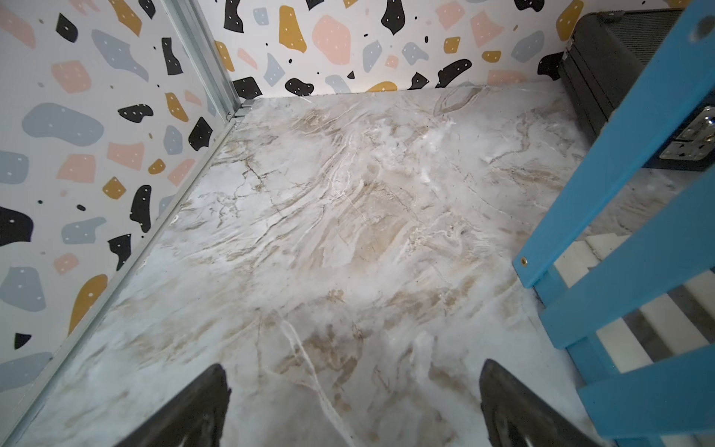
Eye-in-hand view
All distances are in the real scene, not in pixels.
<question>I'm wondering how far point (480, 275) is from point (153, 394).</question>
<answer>23.4 cm</answer>
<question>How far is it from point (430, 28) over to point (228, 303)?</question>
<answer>40.6 cm</answer>
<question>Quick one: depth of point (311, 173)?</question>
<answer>27.9 cm</answer>
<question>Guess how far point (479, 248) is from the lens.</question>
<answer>19.7 cm</answer>
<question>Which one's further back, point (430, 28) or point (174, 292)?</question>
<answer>point (430, 28)</answer>
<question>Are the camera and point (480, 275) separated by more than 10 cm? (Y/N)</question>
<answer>Y</answer>
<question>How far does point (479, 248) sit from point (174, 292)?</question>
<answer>24.8 cm</answer>
